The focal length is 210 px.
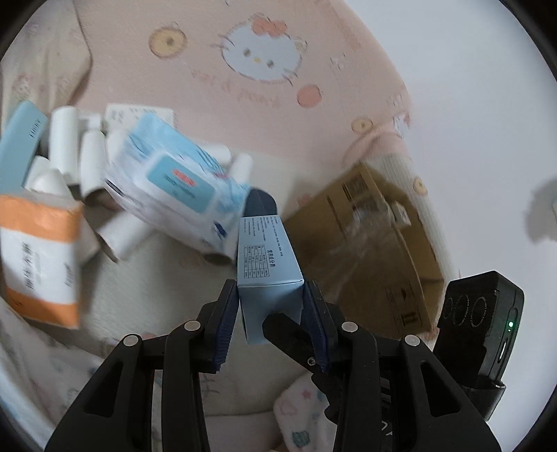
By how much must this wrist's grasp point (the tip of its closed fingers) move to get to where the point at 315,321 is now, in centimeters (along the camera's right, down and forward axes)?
(1.8, 0.5, -4.4)

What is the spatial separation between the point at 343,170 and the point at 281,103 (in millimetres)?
331

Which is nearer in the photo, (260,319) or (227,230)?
(260,319)

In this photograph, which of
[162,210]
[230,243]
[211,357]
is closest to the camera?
[211,357]

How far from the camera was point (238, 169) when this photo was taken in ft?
1.18

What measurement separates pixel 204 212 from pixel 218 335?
0.594 ft

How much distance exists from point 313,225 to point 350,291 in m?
0.12

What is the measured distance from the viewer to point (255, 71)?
37.7 centimetres

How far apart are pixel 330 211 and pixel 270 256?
0.696 feet

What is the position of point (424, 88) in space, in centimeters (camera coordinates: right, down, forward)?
(53.5, -50.9, 49.1)

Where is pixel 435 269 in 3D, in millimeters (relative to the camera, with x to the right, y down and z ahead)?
(423, 100, 441)

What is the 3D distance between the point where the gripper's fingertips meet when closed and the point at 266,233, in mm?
51

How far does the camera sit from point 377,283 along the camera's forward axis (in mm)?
266

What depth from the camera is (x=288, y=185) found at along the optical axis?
0.51m

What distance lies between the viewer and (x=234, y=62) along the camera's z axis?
34.0cm

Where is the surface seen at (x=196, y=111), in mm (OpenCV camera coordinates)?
(-163, -252, 378)

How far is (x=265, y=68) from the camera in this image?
378 millimetres

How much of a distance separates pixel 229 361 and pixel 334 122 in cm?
64.3

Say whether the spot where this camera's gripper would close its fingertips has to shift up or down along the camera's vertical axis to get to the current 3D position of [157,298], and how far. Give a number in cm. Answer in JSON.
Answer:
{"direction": "down", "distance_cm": 4.7}

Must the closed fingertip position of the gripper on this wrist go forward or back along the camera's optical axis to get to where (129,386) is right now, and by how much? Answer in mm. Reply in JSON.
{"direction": "back", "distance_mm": 90}

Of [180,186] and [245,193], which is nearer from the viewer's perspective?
[180,186]

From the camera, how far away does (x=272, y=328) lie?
11.9 cm

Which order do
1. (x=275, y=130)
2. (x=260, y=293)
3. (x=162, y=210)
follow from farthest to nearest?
(x=275, y=130), (x=162, y=210), (x=260, y=293)

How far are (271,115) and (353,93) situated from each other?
265mm

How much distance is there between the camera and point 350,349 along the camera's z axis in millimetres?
67

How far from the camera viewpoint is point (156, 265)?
241 mm

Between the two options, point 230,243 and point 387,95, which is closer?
point 230,243
